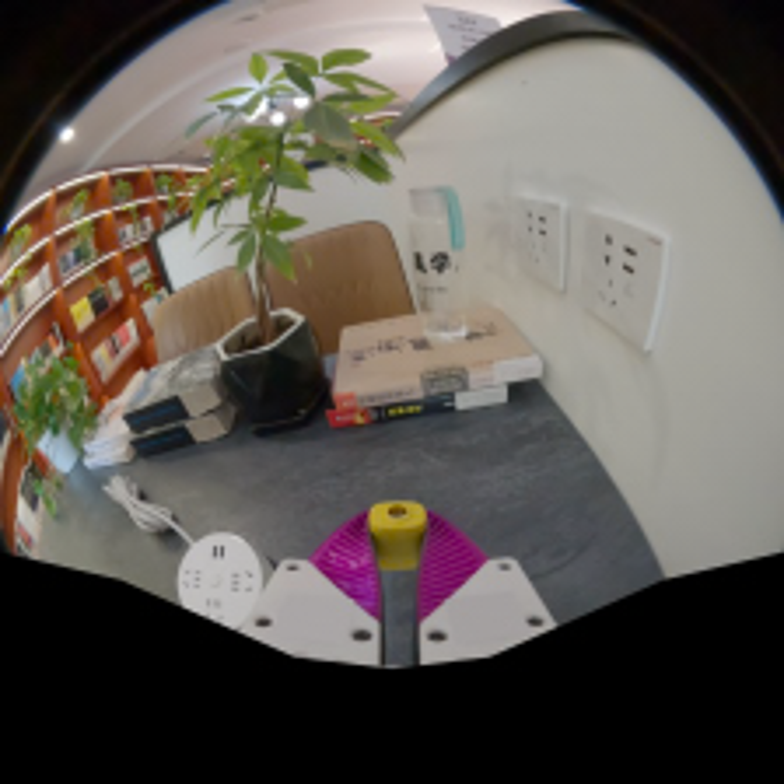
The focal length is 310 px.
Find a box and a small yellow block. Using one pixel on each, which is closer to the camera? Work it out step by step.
Box: at (390, 362), depth: about 35.9 cm
Small yellow block: at (397, 526), depth: about 12.7 cm
Depths: 12.7 < 35.9
Closer to the camera: small yellow block
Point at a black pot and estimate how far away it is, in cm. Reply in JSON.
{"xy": [281, 386], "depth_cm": 32.4}
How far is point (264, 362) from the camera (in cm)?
30.2
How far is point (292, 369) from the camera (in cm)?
32.5
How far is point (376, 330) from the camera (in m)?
0.42
